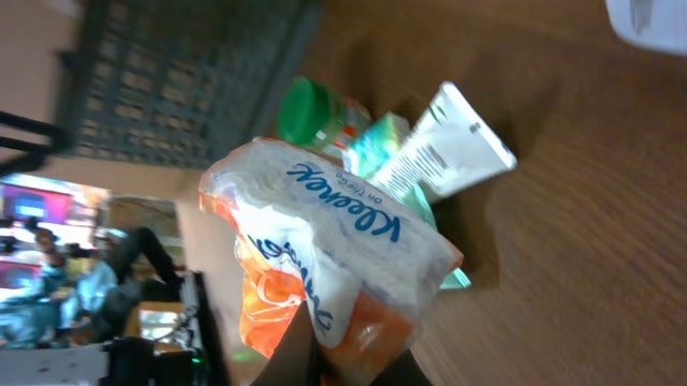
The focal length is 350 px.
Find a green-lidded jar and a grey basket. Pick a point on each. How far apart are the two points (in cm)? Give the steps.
Green-lidded jar: at (323, 119), depth: about 33.9 cm
Grey basket: at (179, 69), depth: about 46.3 cm
Difference across the image: about 22.0 cm
Depth difference = 46.3 - 33.9 = 12.4 cm
Distance = sqrt(difference across the image^2 + depth difference^2) = sqrt(22.0^2 + 12.4^2) = 25.3 cm
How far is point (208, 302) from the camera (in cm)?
64.6
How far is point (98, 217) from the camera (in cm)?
236.2
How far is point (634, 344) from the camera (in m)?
0.185
